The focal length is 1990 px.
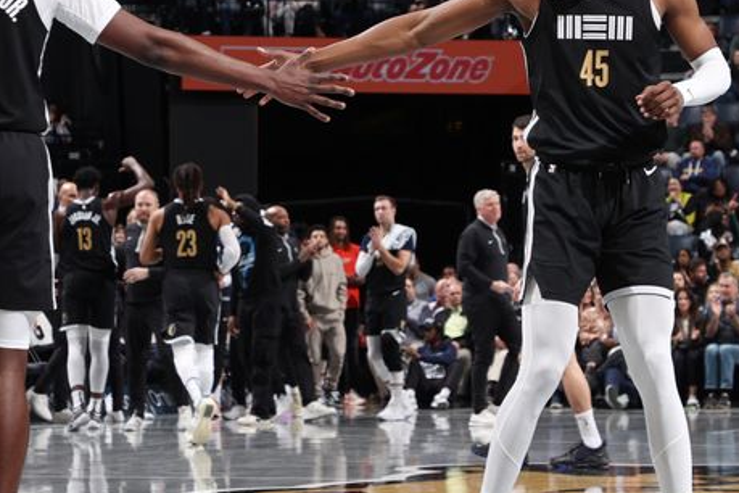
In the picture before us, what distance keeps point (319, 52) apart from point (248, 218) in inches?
405

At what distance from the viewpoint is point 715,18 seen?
2829 centimetres

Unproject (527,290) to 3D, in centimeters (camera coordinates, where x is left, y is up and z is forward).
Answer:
(-54, -15, 682)

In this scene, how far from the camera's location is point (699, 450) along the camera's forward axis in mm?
13888

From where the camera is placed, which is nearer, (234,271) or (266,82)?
(266,82)

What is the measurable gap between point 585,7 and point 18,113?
199 cm

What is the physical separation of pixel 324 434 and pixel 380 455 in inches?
110

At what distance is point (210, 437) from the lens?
15.5 metres

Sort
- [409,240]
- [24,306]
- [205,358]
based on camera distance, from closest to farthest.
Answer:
[24,306] < [205,358] < [409,240]

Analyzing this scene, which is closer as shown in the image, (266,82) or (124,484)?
(266,82)

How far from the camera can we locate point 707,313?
70.7ft

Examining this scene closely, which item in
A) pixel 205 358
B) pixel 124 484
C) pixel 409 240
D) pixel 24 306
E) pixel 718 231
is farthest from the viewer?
pixel 718 231

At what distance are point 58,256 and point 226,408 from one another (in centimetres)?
298

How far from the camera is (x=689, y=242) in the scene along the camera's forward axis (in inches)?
922

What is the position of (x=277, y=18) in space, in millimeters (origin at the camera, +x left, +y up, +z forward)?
(1245, 3094, 26926)

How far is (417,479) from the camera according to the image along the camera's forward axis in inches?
452

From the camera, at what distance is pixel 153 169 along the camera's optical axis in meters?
26.7

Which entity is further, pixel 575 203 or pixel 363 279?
pixel 363 279

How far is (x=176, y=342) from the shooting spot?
1610 cm

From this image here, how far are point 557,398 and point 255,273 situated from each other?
5.16 m

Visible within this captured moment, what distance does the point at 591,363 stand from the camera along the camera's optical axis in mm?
21571

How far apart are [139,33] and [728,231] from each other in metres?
17.6

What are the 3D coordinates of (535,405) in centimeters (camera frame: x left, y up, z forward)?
(-56, -54, 679)
